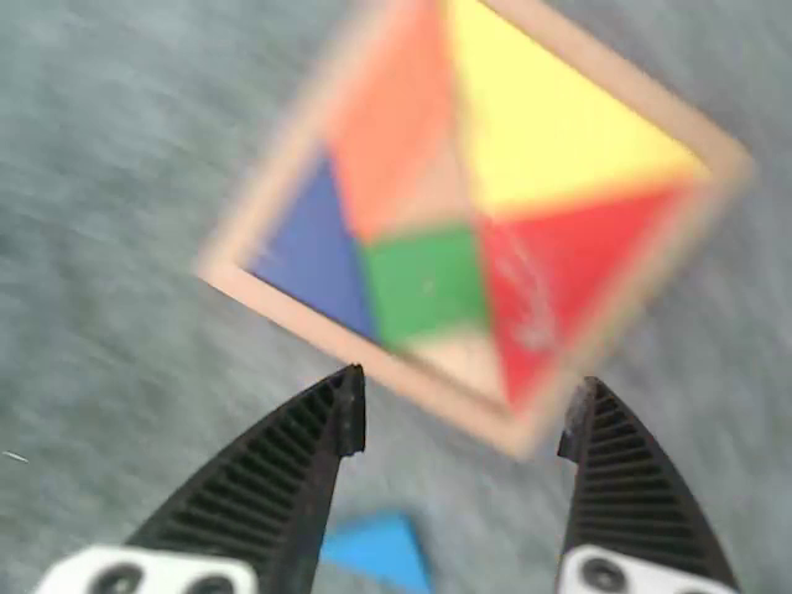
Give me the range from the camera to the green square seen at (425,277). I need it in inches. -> ~6.8 in
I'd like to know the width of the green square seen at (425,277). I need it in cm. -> ~3.5 cm
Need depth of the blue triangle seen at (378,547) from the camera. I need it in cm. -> ~19.2 cm
